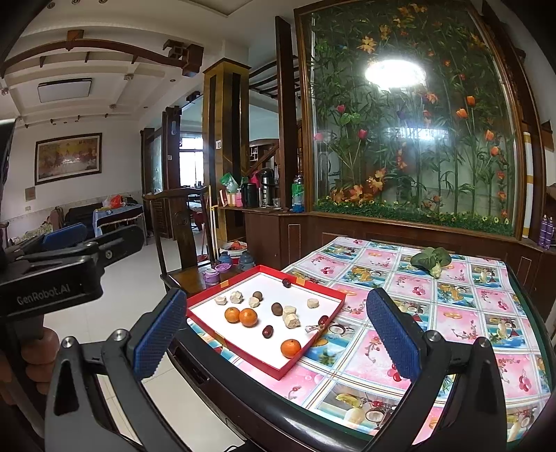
The spot at (x=321, y=386) lies at roughly 24.8 centimetres from the camera.
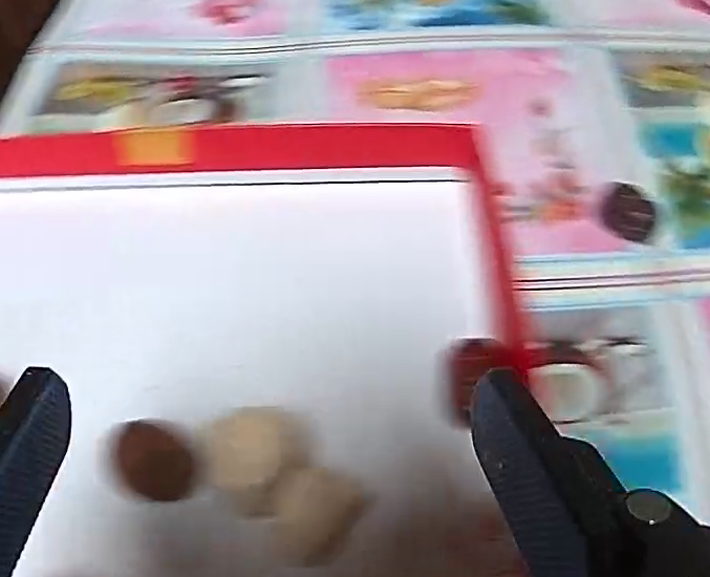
The spot at (x=659, y=27) lies at roughly 31.4 centimetres from the camera.
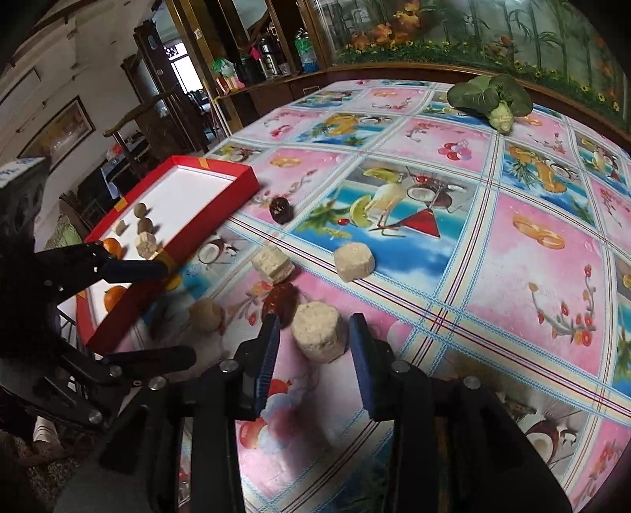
The spot at (x=250, y=57) lies at roughly 123.2 centimetres from the camera.
